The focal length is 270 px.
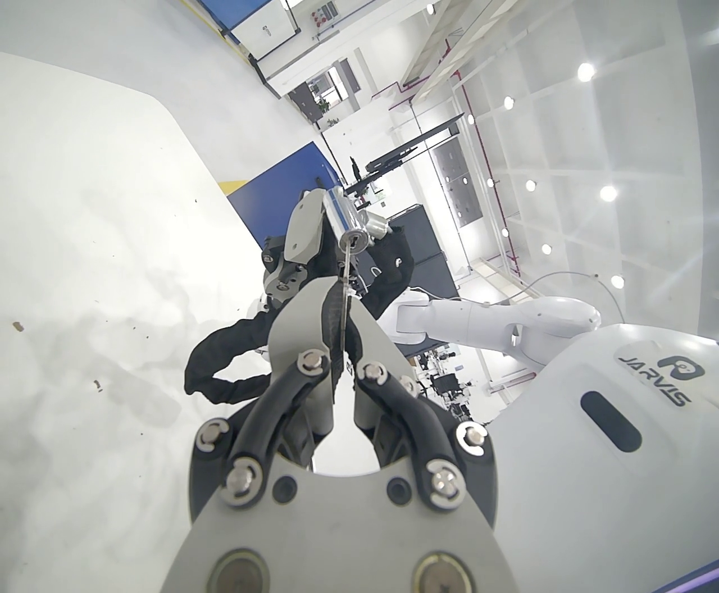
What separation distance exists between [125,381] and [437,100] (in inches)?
298.33

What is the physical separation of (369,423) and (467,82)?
7344 mm

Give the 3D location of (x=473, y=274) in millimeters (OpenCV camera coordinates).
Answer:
(3322, -686, 6803)

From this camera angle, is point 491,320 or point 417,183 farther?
point 417,183

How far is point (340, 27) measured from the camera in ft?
13.376

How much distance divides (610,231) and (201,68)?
212.41 inches

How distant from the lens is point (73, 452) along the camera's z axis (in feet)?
0.654

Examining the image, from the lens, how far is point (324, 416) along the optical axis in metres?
0.095

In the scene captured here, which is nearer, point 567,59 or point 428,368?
point 567,59

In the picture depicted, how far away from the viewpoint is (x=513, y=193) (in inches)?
216.49

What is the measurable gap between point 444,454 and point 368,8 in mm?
6005

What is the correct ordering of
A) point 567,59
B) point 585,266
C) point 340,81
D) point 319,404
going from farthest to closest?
point 340,81
point 585,266
point 567,59
point 319,404

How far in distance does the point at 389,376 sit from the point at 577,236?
5.632m

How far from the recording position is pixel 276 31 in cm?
406.6

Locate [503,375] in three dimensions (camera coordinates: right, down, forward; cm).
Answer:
(357.1, 167.5, 591.5)

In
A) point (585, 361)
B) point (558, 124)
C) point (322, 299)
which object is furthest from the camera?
point (558, 124)

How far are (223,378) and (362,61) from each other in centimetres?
735.8

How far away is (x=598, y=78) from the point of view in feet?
8.926

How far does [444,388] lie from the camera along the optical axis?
606.0 centimetres

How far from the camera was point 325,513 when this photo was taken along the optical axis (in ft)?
0.177

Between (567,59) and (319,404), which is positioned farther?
(567,59)

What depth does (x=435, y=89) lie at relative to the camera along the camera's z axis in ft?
18.810

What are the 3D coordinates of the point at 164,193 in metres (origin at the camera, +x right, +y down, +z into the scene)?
(-0.309, -0.186, 0.452)
